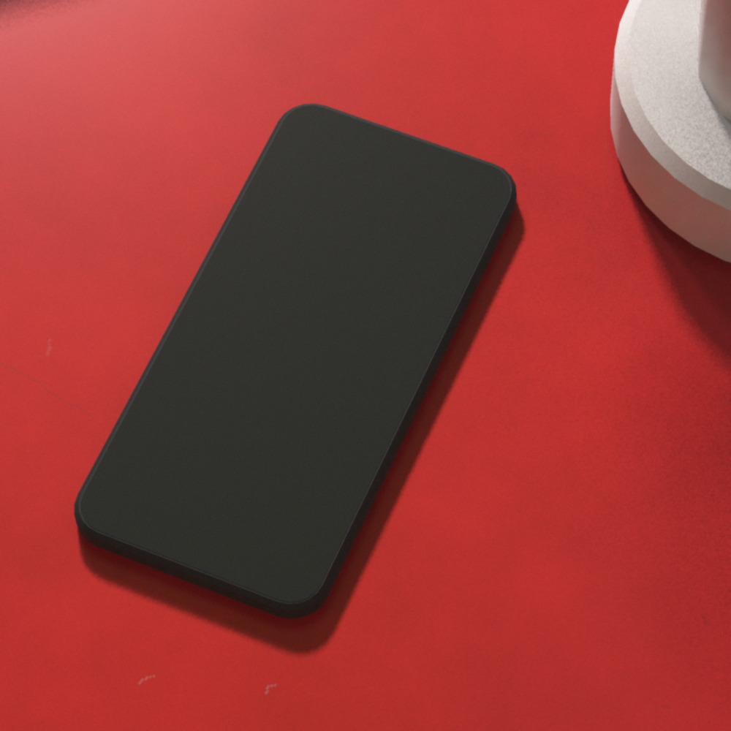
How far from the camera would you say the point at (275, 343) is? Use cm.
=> 88.8 cm.
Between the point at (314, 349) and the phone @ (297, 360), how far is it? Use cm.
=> 0.6 cm.
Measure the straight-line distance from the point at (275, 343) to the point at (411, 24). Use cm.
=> 12.8 cm.
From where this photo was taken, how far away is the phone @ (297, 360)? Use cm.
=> 88.5 cm.
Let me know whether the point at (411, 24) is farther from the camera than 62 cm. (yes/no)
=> Yes.
